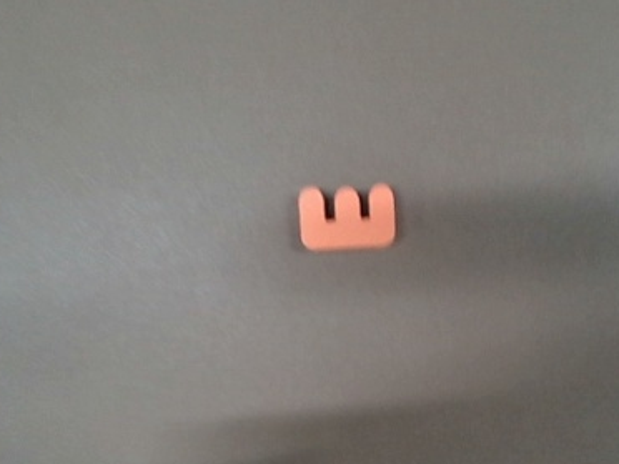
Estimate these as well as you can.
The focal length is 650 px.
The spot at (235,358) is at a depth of 22.7 cm.
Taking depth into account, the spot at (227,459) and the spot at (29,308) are 8.8 cm apart.
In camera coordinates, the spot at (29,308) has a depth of 23.1 cm.
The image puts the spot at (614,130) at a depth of 22.0 cm.
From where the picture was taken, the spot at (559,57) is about 22.2 cm away.
